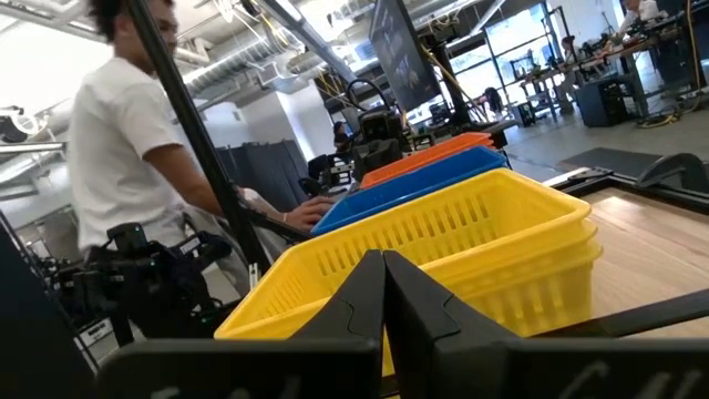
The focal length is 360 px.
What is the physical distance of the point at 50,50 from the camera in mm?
3065

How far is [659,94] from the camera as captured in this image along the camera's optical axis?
4021 millimetres

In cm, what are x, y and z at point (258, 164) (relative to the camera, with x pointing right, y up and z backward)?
(-131.0, 52.4, -497.3)

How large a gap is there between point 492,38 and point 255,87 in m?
3.487

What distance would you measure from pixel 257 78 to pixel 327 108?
1078mm

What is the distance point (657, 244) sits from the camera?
45.2 cm

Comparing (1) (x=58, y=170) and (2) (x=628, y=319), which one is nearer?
(2) (x=628, y=319)

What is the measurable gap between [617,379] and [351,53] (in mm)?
5451

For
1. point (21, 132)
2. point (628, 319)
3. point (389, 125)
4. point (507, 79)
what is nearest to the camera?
point (628, 319)

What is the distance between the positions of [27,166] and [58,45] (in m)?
2.234

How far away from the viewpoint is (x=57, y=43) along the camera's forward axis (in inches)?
118.84

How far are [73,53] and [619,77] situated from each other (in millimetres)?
5713

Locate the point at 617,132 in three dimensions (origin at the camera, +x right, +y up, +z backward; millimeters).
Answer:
(2978, 788, -3998)

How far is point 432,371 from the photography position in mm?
62

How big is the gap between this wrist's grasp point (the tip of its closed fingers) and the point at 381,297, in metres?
0.036

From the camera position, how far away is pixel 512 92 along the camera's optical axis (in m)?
5.285

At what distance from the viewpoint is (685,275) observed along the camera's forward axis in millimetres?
385

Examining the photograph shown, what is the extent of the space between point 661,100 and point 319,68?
429.5 centimetres

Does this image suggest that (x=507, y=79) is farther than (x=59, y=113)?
Yes

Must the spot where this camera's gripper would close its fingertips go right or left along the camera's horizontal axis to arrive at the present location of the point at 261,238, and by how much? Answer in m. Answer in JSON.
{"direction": "left", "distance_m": 0.232}

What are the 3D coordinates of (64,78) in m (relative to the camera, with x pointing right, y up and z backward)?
(-2.855, 1.230, -3.514)

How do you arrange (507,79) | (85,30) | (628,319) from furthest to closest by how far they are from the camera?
(507,79), (85,30), (628,319)

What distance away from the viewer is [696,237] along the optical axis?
43.6 centimetres

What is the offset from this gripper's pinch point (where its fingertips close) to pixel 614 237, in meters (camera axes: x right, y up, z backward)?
(0.363, -0.032, -0.399)

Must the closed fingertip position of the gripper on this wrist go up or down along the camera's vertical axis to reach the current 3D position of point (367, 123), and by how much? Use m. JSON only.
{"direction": "up", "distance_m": 0.157}

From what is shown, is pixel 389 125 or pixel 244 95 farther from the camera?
pixel 244 95

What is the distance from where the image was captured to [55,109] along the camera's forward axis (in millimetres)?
4135
